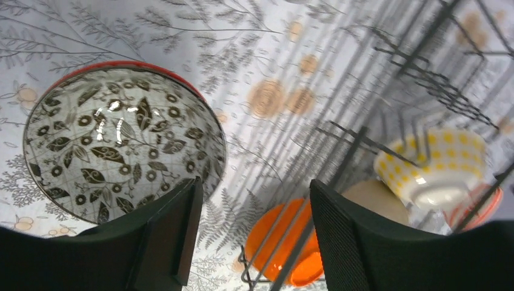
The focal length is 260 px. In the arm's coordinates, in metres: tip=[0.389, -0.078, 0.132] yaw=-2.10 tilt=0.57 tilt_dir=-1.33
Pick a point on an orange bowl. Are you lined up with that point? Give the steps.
Orange bowl: at (307, 270)
Going straight down, the gripper lands at: (229, 147)
Error right in the image ≈ 0.082 m
Error up in the image ≈ -0.171 m
Image right, in the arm's axes = (cos(yaw), sin(yaw)) = (cos(-2.10), sin(-2.10)) = (-0.505, -0.863)
Image up, in the arm's axes = (-sin(yaw), cos(yaw)) = (0.863, -0.505)
Move = error right × image right + error up × image up = 0.082 × (-0.505, -0.863) + (-0.171) × (0.863, -0.505) = (-0.189, 0.016) m
Target = tip + move = (0.389, -0.078) + (-0.189, 0.016) = (0.200, -0.062) m
Length of the move = √((-0.189)² + 0.016²) = 0.190 m
Lined up (within 0.02 m)? 0.190 ≥ 0.02, so no
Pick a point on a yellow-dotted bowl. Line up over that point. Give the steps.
Yellow-dotted bowl: at (434, 185)
Going straight down, the gripper lands at: (229, 147)
Error right in the image ≈ 0.218 m
Error up in the image ≈ -0.078 m
Image right, in the arm's axes = (cos(yaw), sin(yaw)) = (cos(-2.10), sin(-2.10)) = (-0.505, -0.863)
Image up, in the arm's axes = (-sin(yaw), cos(yaw)) = (0.863, -0.505)
Move = error right × image right + error up × image up = 0.218 × (-0.505, -0.863) + (-0.078) × (0.863, -0.505) = (-0.177, -0.149) m
Target = tip + move = (0.389, -0.078) + (-0.177, -0.149) = (0.212, -0.227) m
Length of the move = √((-0.177)² + (-0.149)²) = 0.231 m
Lined up before moving (within 0.02 m)? 0.231 ≥ 0.02, so no
